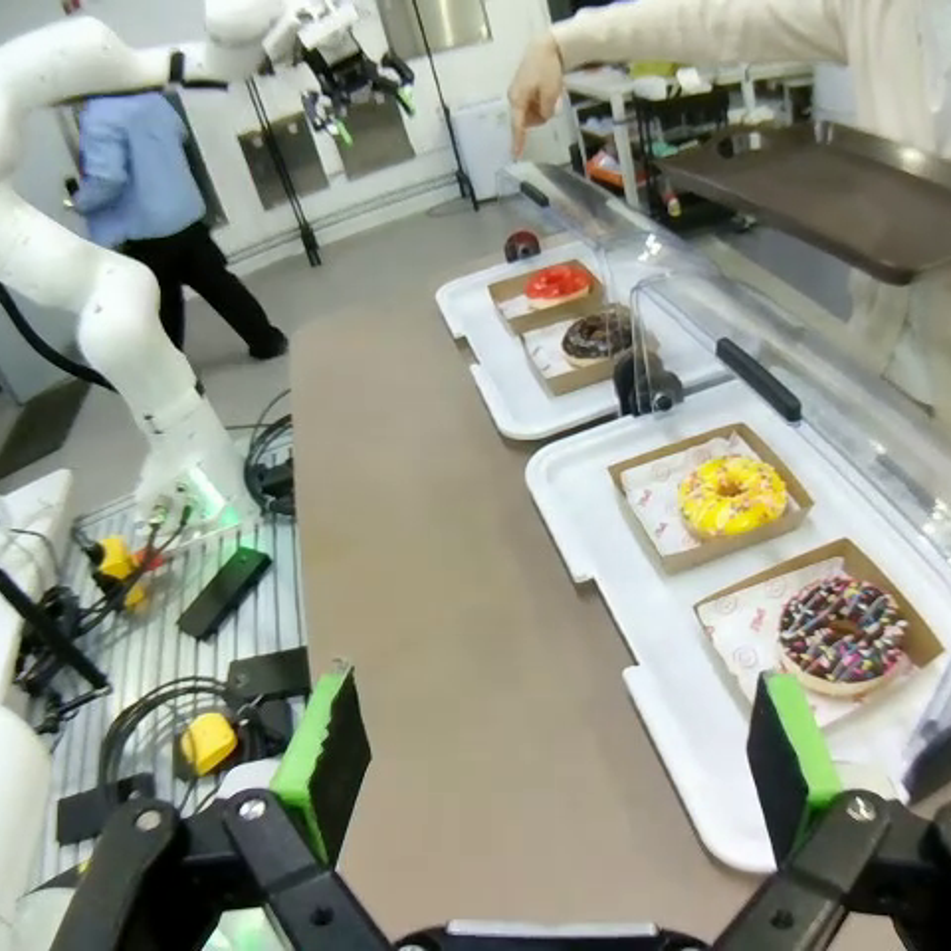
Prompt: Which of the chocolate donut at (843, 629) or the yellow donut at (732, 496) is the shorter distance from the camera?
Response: The chocolate donut.

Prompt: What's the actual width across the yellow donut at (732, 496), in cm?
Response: 9.2cm.

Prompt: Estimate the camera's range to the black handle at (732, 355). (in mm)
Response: 458mm.

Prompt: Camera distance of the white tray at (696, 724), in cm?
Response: 47.0cm.

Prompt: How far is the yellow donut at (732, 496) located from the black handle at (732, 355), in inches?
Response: 6.7in.

